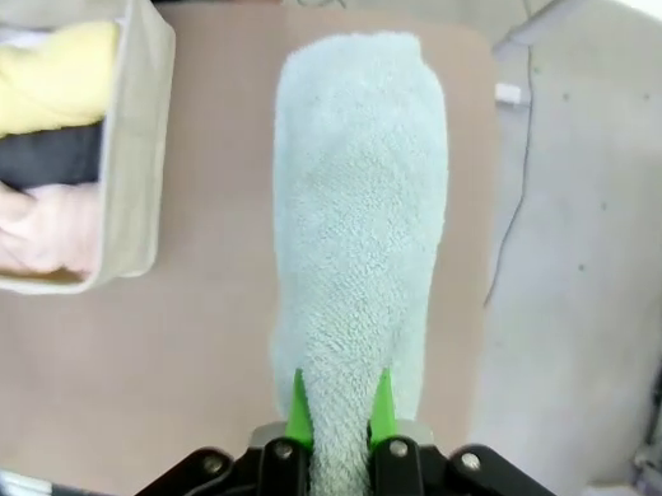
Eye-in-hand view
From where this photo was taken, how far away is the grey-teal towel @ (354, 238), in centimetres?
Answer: 14.5 centimetres
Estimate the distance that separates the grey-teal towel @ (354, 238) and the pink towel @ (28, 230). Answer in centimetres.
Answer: 36.8 centimetres
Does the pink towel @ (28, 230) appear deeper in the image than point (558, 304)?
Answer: nope
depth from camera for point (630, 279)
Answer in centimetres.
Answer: 154.3 centimetres
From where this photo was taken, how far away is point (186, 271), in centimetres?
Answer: 47.7 centimetres
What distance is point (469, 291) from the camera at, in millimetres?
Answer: 504 millimetres
